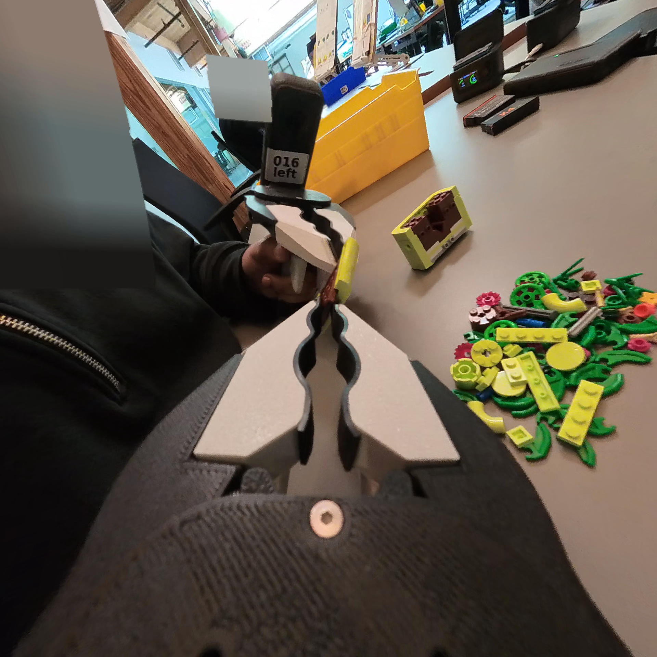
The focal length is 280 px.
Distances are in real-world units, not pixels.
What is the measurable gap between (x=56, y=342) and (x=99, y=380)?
1.37 inches

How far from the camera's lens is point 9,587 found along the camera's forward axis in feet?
0.406

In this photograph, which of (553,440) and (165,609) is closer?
(165,609)

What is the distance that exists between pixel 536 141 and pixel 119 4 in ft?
21.206

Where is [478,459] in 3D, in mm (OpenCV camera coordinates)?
(35, 30, 64)

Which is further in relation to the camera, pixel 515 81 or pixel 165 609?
pixel 515 81

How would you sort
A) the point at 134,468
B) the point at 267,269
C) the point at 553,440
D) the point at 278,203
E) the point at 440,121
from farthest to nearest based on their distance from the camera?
the point at 440,121 > the point at 267,269 > the point at 278,203 > the point at 553,440 > the point at 134,468

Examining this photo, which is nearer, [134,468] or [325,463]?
[134,468]

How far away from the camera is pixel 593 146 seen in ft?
0.821

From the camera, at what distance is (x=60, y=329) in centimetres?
17.8

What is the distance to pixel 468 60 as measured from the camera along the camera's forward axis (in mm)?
465

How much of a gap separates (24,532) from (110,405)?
7.5 centimetres

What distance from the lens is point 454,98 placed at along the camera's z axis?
510mm

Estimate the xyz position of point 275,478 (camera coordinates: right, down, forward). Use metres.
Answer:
(-0.014, 0.040, 0.074)

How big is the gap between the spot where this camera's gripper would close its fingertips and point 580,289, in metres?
0.154

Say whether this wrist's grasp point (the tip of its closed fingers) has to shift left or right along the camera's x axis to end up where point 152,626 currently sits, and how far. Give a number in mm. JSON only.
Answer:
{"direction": "left", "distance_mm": 25}

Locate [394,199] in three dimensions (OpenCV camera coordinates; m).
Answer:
(0.093, -0.181, 0.388)

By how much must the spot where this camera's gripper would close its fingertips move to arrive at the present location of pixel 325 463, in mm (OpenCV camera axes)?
(-2, 103, 28)

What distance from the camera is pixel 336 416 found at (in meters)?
0.200

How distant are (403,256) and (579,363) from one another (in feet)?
0.607

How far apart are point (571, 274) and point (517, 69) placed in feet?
1.694

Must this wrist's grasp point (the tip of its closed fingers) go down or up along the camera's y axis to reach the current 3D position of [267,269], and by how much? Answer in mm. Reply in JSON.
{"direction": "up", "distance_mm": 45}

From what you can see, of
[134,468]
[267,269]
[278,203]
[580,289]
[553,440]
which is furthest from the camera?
[267,269]

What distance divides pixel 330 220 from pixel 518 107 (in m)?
0.327

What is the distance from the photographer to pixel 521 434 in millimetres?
134

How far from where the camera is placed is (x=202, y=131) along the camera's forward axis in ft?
15.448

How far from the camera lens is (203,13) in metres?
4.442
